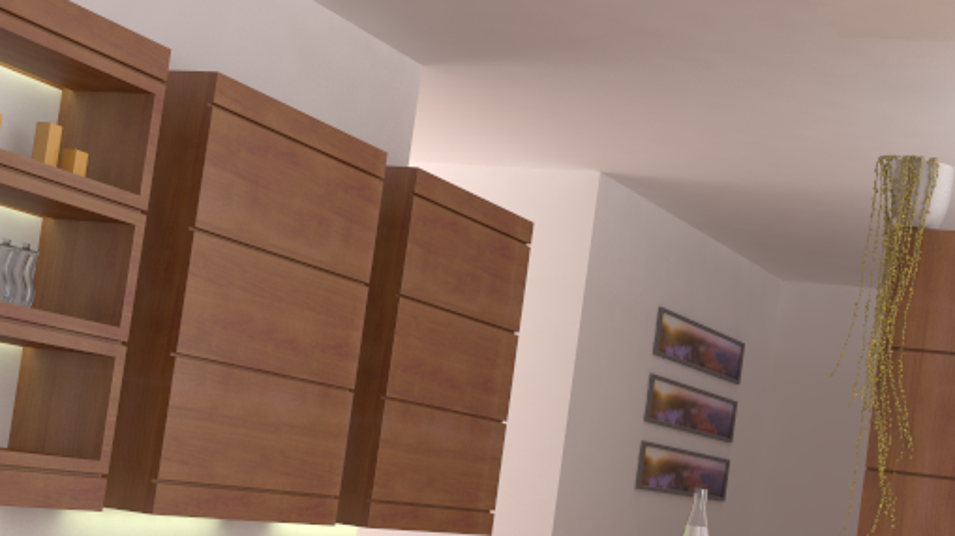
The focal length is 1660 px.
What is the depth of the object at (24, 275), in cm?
405.8
